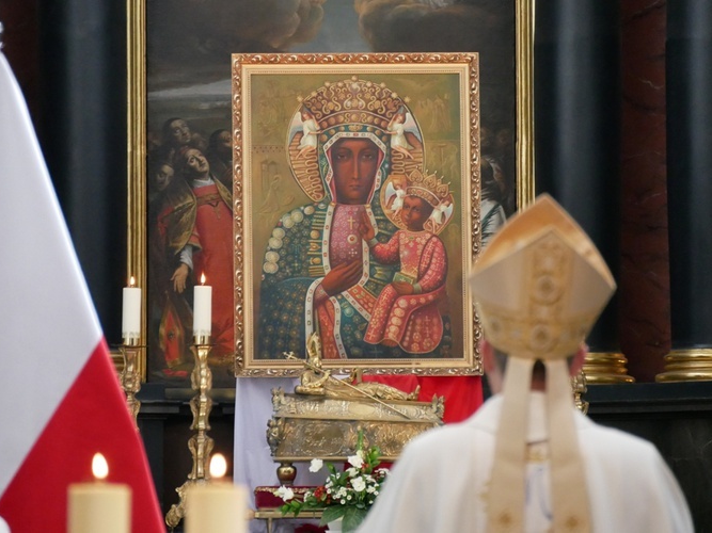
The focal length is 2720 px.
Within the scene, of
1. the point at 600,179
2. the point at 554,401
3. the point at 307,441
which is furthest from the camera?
the point at 600,179

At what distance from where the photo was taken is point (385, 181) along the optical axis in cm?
1628

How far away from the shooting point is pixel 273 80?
15.8 m

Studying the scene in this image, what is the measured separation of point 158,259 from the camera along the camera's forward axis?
17495 millimetres

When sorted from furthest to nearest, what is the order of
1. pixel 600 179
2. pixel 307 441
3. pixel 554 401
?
pixel 600 179 → pixel 307 441 → pixel 554 401

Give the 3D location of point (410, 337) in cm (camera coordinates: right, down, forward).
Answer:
(32, 42, 1599)

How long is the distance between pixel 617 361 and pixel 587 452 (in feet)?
35.2

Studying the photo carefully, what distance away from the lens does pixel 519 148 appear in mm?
17395

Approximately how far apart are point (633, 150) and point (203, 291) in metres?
6.11

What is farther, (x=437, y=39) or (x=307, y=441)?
(x=437, y=39)

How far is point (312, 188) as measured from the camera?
53.0 ft

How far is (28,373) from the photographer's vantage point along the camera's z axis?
6720mm

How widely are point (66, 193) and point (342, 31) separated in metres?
2.23

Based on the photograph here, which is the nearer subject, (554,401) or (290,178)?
(554,401)

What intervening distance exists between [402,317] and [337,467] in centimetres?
178

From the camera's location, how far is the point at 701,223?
51.7 feet

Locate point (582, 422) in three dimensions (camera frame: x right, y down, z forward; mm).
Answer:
(508, 351, 6100)

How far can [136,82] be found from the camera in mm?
17401

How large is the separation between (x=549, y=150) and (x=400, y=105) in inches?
52.3

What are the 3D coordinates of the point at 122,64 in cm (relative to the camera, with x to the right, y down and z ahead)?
(-148, -128, 1723)

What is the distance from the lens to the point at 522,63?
1739 centimetres

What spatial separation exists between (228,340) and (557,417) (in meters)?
11.6
